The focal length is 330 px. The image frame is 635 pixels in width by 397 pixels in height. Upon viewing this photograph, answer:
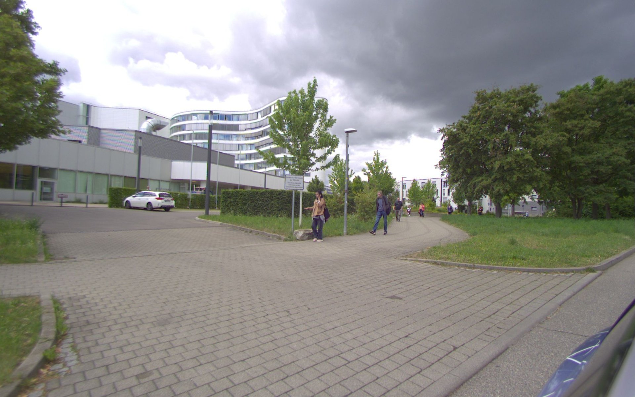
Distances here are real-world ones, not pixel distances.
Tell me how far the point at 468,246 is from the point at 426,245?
1.17m

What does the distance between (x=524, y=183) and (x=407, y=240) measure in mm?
16048

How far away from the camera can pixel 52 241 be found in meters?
9.20

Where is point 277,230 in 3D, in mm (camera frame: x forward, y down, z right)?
(12681, 1322, -1362)

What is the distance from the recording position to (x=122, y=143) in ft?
144

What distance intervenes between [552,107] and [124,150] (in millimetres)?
48261

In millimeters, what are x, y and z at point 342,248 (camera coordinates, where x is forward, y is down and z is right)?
(9227, 1459, 823)

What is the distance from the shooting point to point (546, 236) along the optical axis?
1231 cm

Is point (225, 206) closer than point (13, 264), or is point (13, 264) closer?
point (13, 264)

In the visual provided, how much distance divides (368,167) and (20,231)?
3022 cm

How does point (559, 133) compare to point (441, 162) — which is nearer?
point (559, 133)

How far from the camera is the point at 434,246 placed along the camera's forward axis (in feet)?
29.3

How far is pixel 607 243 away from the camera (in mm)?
10018

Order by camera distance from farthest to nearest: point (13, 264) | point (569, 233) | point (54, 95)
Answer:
point (569, 233), point (54, 95), point (13, 264)

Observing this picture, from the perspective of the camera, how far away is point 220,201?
20.6 m

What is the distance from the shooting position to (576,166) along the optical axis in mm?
26623

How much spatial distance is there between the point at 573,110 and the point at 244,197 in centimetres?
2490

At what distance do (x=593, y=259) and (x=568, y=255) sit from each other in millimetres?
437

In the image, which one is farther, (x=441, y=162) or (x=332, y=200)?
(x=441, y=162)

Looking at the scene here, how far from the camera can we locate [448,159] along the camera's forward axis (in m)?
26.3

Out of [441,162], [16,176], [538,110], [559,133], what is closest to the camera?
[559,133]

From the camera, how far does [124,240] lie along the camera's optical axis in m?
9.95

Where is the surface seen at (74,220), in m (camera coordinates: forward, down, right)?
(14.15, 1.08, -10.27)
